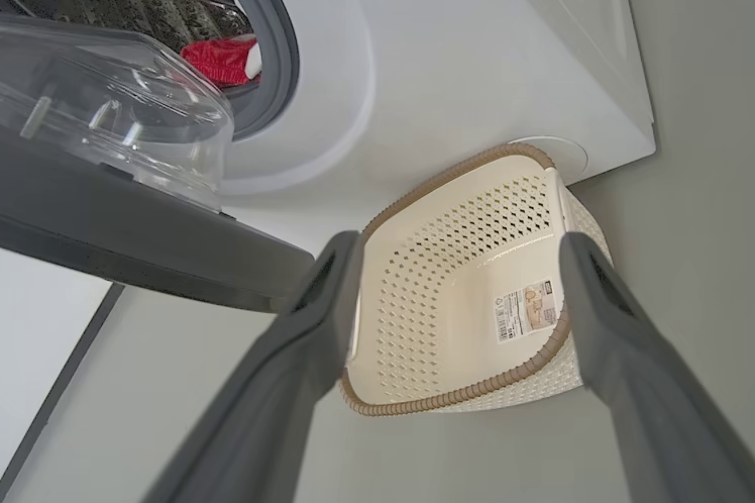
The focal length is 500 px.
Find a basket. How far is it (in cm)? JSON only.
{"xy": [460, 346], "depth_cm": 64.0}
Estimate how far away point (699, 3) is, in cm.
60.0
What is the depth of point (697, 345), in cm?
45.0
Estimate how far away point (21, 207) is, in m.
0.197
